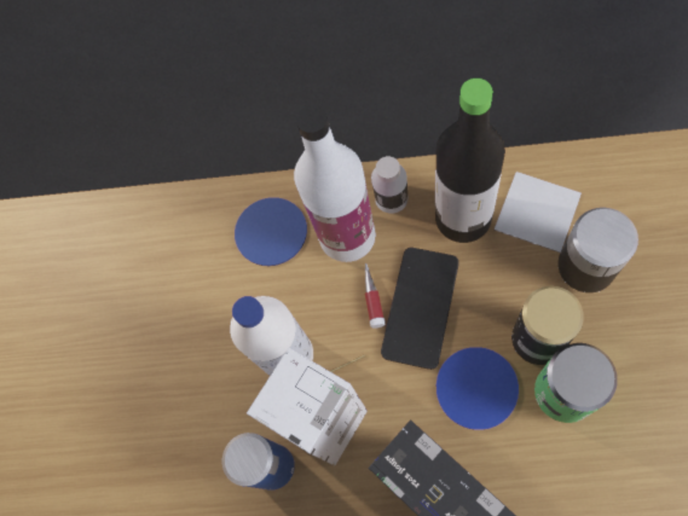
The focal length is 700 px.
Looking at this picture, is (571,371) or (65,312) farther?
(65,312)

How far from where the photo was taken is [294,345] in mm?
791

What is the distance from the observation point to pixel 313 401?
27.01 inches

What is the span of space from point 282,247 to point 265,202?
0.072 meters

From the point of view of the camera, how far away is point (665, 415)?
82.4 cm

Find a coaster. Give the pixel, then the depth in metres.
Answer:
(270,231), 0.962 metres

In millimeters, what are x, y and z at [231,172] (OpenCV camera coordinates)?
(-248, -190, 1569)

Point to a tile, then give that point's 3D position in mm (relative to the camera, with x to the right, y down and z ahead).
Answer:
[538,212], at (260, -61, 927)

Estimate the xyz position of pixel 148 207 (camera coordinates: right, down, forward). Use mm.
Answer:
(-274, -71, 1001)

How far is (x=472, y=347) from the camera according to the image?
2.872 feet

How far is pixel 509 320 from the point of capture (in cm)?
88.5

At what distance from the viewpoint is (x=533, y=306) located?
0.764 meters

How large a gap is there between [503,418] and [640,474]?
0.547 feet

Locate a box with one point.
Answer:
(308, 407)

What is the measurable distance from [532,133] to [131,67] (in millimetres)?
812

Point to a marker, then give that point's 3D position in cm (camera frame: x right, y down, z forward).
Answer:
(373, 301), at (3.7, 5.5, 89.6)

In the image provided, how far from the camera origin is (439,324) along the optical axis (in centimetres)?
88.6

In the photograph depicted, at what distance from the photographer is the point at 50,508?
87.5 centimetres

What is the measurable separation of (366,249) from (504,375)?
23.8 cm
